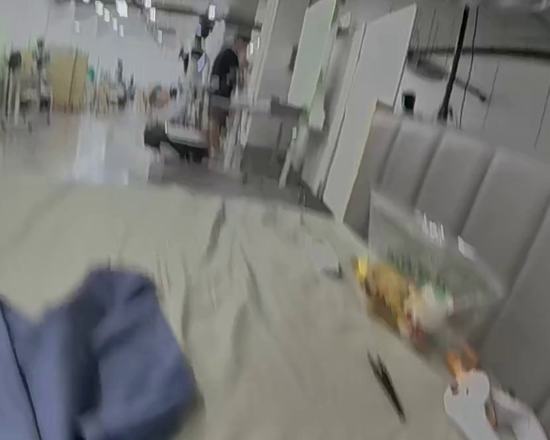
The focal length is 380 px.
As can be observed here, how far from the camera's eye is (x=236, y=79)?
4103 millimetres

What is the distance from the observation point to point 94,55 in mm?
5963

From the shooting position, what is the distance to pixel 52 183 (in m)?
0.864

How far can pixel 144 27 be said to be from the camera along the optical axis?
6.162 meters

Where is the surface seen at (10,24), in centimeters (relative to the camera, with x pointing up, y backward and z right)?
(388.3, -516.3, -441.7)

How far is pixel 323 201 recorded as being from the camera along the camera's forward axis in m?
3.714

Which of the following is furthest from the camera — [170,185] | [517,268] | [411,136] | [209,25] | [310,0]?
[310,0]

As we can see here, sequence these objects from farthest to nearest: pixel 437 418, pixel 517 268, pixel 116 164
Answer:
pixel 116 164
pixel 517 268
pixel 437 418

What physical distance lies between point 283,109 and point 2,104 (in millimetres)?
5004

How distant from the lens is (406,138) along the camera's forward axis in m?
0.941

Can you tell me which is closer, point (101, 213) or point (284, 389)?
point (284, 389)

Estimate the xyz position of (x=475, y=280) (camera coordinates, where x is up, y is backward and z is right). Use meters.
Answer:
(-0.068, -0.472, 0.276)

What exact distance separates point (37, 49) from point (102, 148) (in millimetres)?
3633

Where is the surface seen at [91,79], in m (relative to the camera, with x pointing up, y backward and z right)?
(2.708, -6.052, -3.145)

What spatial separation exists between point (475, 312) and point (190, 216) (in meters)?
0.630

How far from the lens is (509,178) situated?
0.625m

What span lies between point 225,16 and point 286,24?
1.736m

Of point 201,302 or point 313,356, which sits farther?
point 201,302

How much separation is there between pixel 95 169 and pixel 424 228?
3.127 metres

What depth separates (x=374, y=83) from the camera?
2.946 m

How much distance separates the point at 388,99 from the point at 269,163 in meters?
2.598

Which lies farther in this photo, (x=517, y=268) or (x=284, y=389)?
(x=517, y=268)

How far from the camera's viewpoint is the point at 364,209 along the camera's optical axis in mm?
1070
